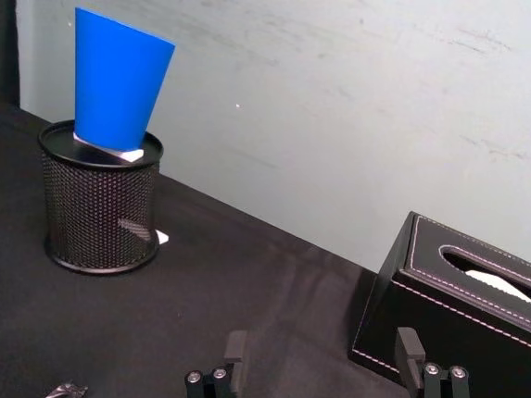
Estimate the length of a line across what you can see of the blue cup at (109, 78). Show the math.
Physical span ~ 8.4 cm
Edges: (89, 145), (126, 25)
Span in the image = sqrt((126 - 89)**2 + (145 - 25)**2) = 126 px
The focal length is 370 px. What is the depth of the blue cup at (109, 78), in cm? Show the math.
Depth = focal length * physical span / span in the image = 370 * 8.4 / 126 = 24.7 cm
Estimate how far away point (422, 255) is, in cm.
28.4
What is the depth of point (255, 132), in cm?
72.2
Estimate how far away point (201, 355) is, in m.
0.256
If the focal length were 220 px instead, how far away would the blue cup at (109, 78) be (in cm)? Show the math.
Depth = focal length * physical span / span in the image = 220 * 8.4 / 126 = 14.7 cm
